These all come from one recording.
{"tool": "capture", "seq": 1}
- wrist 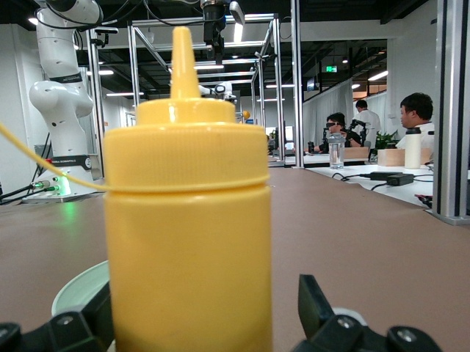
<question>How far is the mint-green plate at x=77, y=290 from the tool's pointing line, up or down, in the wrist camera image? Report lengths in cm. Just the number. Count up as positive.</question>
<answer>-6.7</answer>
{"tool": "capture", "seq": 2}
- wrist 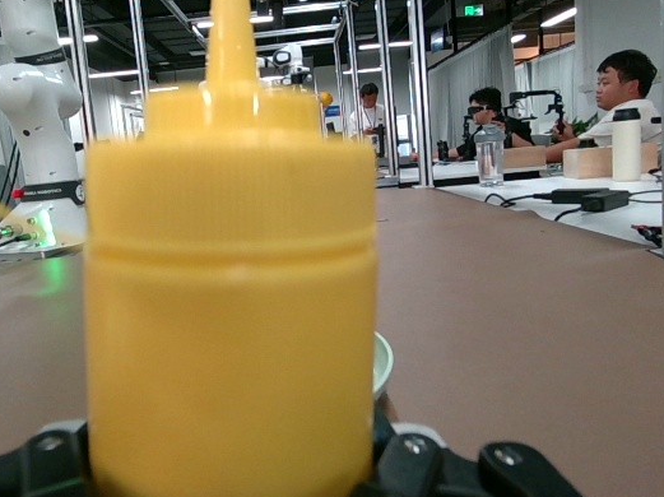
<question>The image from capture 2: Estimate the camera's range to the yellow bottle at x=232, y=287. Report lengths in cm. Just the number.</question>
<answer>7.8</answer>
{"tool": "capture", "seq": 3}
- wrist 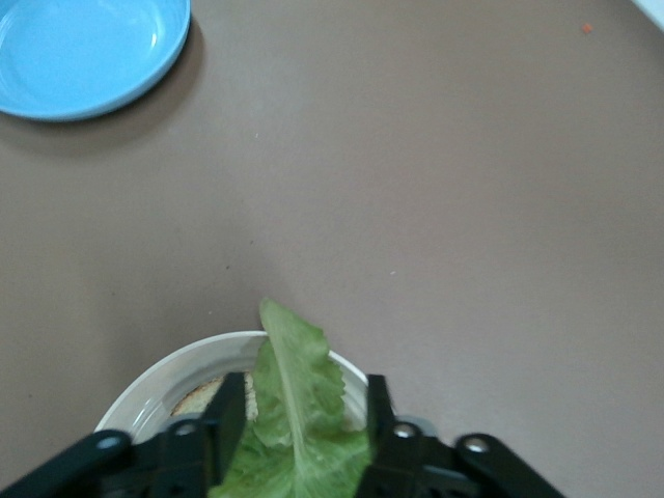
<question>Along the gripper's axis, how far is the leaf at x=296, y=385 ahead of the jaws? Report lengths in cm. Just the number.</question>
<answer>6.2</answer>
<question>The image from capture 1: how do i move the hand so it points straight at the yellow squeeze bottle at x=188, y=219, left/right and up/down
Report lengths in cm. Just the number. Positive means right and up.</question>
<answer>(-0.5, 5.5)</answer>
